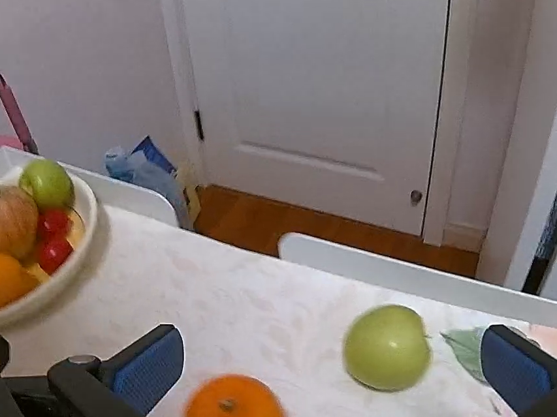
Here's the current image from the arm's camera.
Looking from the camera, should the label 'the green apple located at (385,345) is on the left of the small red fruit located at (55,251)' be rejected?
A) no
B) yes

B

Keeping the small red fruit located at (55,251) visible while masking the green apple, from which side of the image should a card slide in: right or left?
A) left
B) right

B

